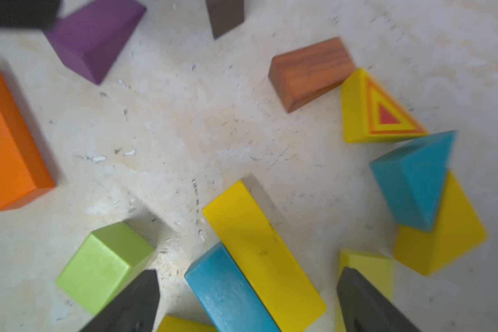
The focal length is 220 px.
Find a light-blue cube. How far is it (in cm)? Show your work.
Pixel: (236, 311)
Edge pixels: (208, 314), (250, 286)
Apparent span = √((250 - 208)² + (314 - 286)²) = 50 px
Physical span ≈ 2.9 cm
Distance = focal length · physical span / apparent span = 220 · 2.9 / 50 = 12.8 cm
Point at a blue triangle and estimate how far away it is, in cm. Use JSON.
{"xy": [410, 170], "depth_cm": 12.1}
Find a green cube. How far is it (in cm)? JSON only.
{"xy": [112, 257], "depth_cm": 11.3}
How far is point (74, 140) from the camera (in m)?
0.147
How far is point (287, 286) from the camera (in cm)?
12.8
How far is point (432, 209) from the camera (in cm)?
11.9
